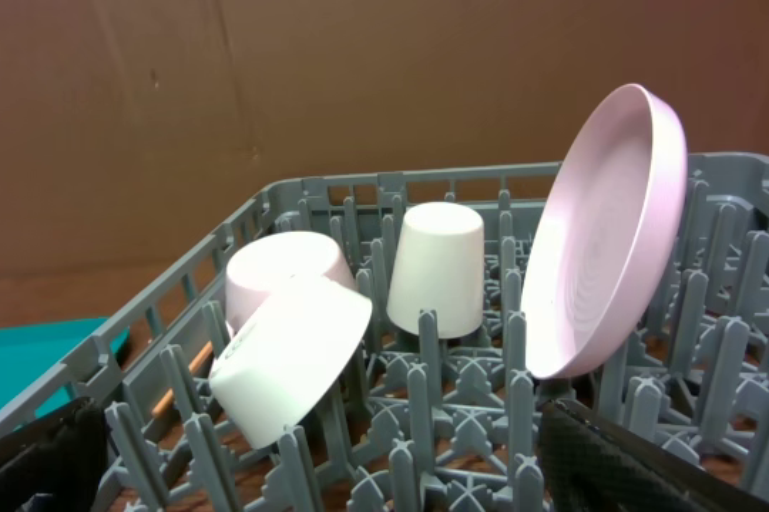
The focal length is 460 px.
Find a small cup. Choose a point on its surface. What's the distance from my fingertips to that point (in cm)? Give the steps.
Where the fingertips would meet: at (321, 423), depth ≈ 9.5 cm
Small cup: at (437, 270), depth ≈ 32.1 cm
Ahead = object depth − fingertip depth = 32.1 − 9.5 = 22.6 cm
Right of the fingertips ≈ 8.0 cm
Down from the fingertips ≈ -2.3 cm
Straight-line distance = √(ahead² + right² + down²) = √(22.6² + 8.0² + (-2.3)²) = 24.1 cm
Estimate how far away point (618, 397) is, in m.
0.26
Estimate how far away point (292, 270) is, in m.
0.36
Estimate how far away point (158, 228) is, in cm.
65.0
